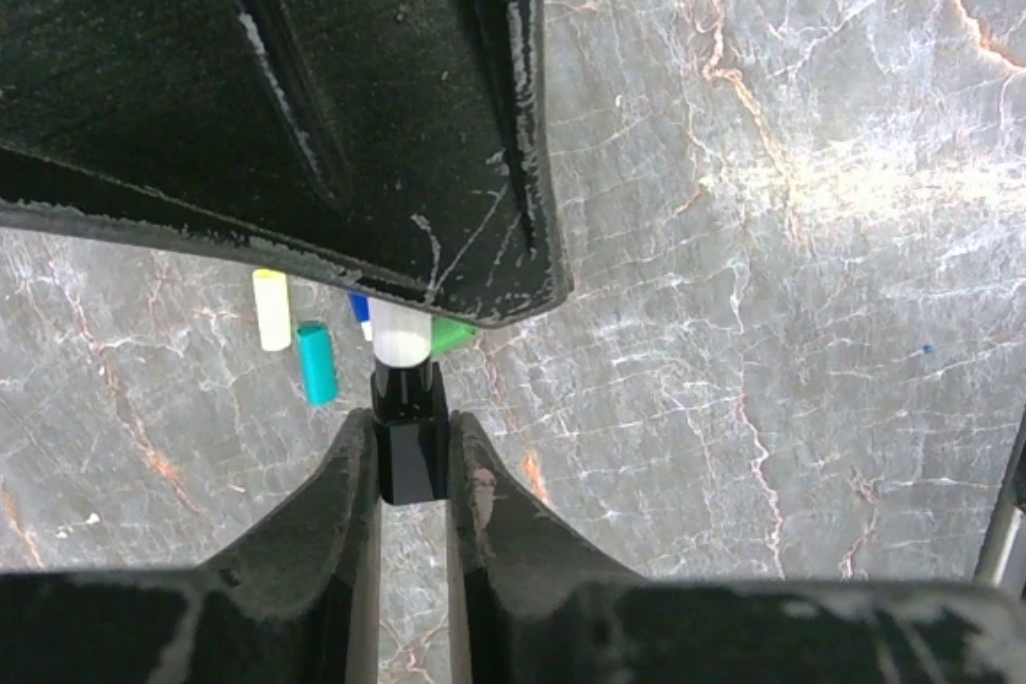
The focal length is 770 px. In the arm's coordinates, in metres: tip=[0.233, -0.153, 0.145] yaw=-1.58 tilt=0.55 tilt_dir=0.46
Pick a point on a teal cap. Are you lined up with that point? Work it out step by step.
Teal cap: at (318, 365)
Spot straight below the gripper: (519, 236)
Offset right in the picture ≈ -0.075 m
Offset up in the picture ≈ -0.056 m
Picture right, in the arm's axes = (cos(yaw), sin(yaw)) = (cos(-1.58), sin(-1.58)) = (-0.009, -1.000)
Picture up, in the arm's axes = (-sin(yaw), cos(yaw)) = (1.000, -0.009)
Move = offset right · picture right + offset up · picture up = -0.075 · (-0.009, -1.000) + (-0.056) · (1.000, -0.009) = (-0.055, 0.076) m
New position = tip + move = (0.233, -0.153) + (-0.055, 0.076) = (0.178, -0.077) m
Distance to move = √((-0.055)² + 0.076²) = 0.094 m
Lined up (within 0.02 m)? 0.094 ≥ 0.02, so no
